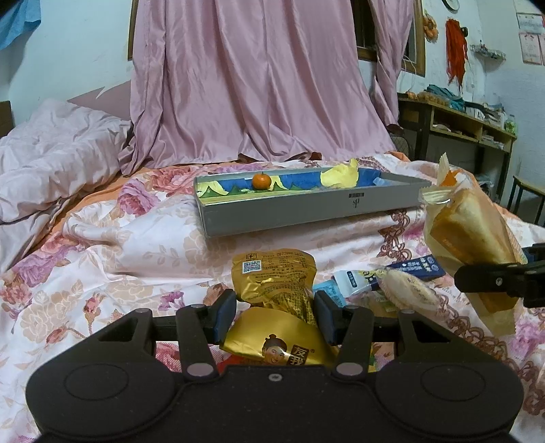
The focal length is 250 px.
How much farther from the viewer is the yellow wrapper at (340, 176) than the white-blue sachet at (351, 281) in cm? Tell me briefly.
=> The yellow wrapper at (340, 176) sits 23.3 centimeters further back.
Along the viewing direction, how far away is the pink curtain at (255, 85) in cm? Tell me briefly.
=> 83.6 centimeters, roughly.
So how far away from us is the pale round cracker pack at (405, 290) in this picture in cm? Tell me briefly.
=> It's 22.8 centimeters away.
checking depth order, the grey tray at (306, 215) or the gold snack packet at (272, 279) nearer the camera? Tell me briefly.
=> That's the gold snack packet.
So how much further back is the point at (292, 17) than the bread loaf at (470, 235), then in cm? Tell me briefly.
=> Around 65.2 centimeters deeper.
